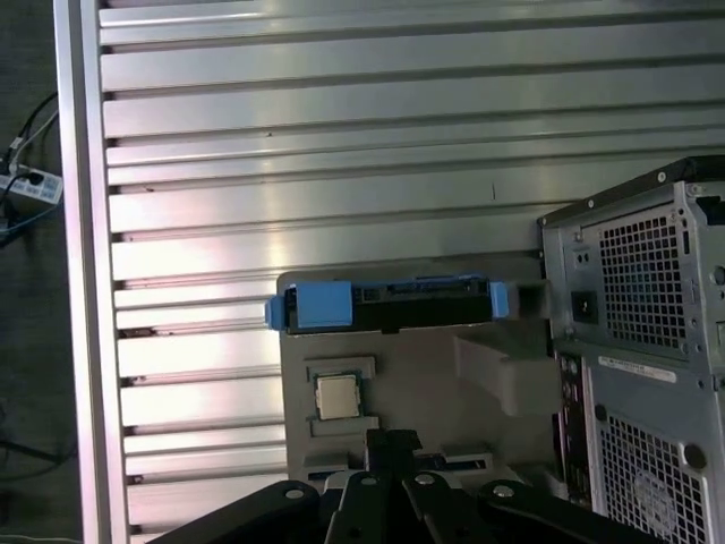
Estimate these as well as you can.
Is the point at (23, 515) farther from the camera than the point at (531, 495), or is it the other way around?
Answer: Probably the point at (23, 515).
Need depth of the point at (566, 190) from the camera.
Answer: That's 38 centimeters.
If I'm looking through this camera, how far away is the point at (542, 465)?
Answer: About 36 centimeters from the camera.
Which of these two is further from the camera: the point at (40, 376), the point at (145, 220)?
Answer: the point at (40, 376)
